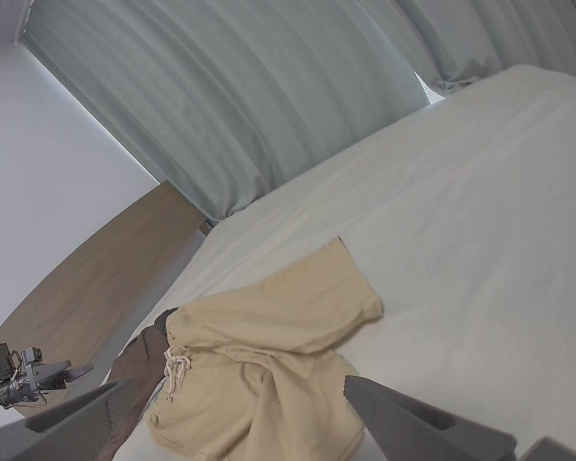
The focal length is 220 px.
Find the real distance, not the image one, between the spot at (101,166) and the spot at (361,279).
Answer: around 1534 millimeters
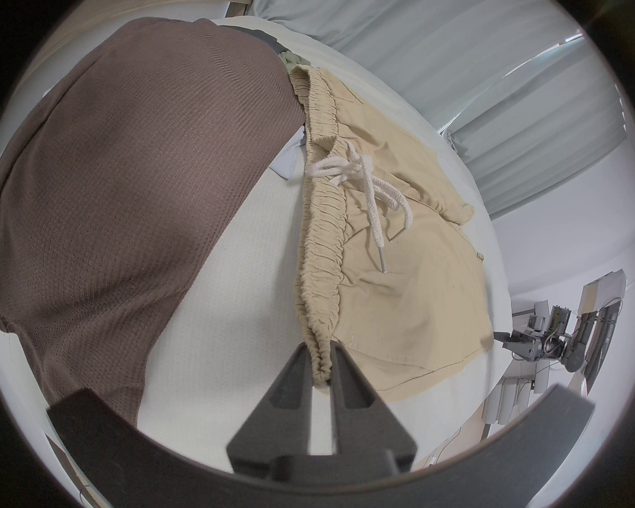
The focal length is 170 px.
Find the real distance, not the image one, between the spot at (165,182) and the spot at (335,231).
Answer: around 106 millimeters
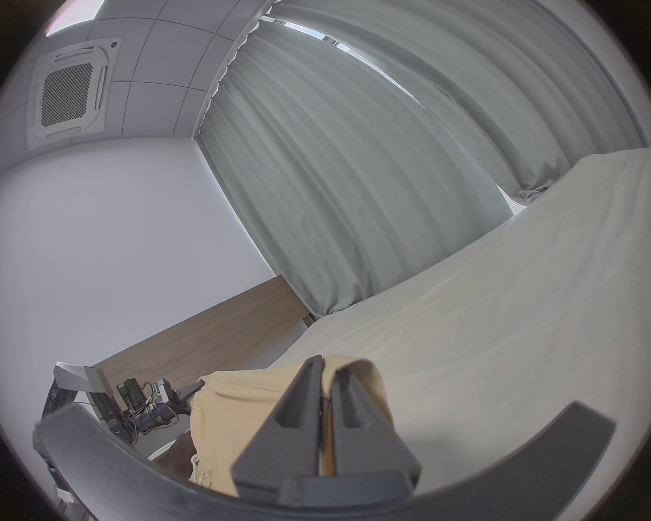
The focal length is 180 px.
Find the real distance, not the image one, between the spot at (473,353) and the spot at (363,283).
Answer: around 877 millimeters
